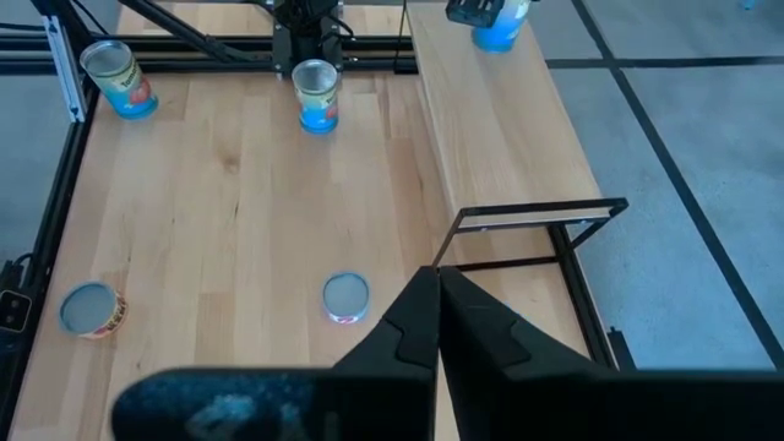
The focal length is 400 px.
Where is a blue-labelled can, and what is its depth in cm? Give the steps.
Pixel: (107, 60)
Edges: (103, 92), (137, 66)
Size in pixels = sqrt((137 - 103)^2 + (92 - 66)^2) = 43 px
Real size ≈ 6.4 cm
Depth = focal length * real size / size in pixels = 400 * 6.4 / 43 = 59.5 cm
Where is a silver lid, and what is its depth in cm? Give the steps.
Pixel: (314, 74)
Edges: (292, 76), (337, 76)
Size in pixels = 337 - 292 = 45 px
Real size ≈ 6.8 cm
Depth = focal length * real size / size in pixels = 400 * 6.8 / 45 = 60.4 cm
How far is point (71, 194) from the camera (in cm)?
57.7
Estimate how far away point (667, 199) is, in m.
1.734
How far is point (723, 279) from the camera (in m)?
1.584
